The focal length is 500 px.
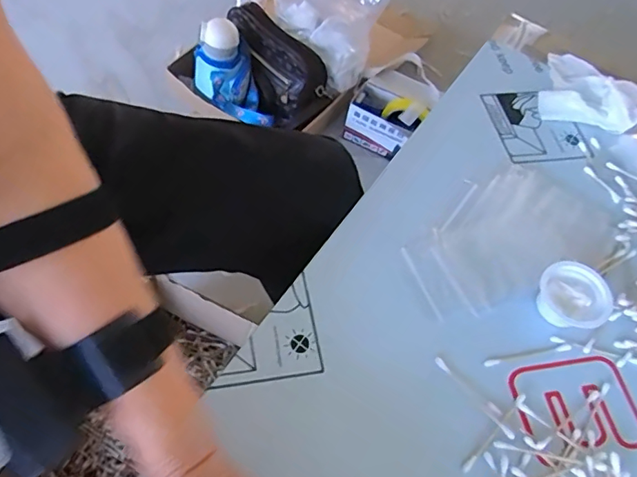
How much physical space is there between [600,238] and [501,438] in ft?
0.68

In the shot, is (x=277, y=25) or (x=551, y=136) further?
(x=277, y=25)

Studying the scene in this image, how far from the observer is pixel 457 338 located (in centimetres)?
39.5

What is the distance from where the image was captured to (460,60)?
1211 mm

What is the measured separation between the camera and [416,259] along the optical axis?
42.2 cm

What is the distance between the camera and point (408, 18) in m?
1.26

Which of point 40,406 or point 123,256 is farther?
point 123,256

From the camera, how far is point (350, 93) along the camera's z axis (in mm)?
1025

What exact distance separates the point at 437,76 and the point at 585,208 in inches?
33.18

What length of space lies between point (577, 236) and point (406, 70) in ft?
2.55

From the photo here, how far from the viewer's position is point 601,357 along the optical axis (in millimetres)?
402

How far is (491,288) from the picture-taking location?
0.42 meters

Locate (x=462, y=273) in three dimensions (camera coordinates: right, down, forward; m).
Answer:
(0.119, 0.029, 0.423)

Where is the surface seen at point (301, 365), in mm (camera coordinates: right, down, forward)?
(-13, 94, 372)

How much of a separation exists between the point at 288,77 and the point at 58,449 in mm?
860

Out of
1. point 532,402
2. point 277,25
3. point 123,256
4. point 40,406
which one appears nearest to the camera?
point 40,406

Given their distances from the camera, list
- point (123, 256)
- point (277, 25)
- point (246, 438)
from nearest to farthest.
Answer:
1. point (123, 256)
2. point (246, 438)
3. point (277, 25)

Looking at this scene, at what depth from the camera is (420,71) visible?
1131 millimetres

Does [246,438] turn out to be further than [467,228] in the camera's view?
No

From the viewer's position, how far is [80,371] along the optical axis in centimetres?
25.6

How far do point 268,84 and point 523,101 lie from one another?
59.2 cm

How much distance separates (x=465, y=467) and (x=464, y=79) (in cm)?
39.5

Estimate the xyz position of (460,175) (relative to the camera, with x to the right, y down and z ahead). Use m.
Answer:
(0.133, -0.059, 0.477)
